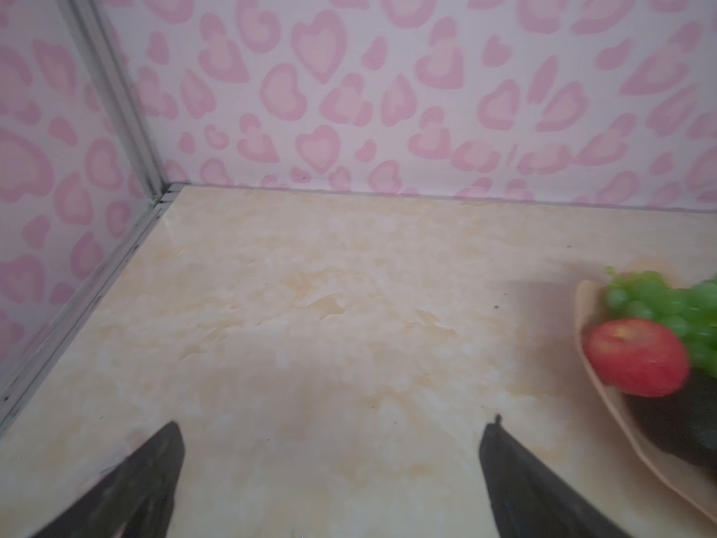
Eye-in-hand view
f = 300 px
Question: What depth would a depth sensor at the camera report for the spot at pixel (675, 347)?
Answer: 24.5 centimeters

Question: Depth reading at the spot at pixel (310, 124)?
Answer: 46.1 centimeters

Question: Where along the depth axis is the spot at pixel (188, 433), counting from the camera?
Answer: 24.4 centimeters

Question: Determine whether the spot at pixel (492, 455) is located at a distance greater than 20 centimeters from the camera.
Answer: nope

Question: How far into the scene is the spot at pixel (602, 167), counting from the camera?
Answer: 51.4 centimeters

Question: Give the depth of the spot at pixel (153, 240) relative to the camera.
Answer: 39.5 centimeters

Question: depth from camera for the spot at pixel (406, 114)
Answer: 45.5 centimeters

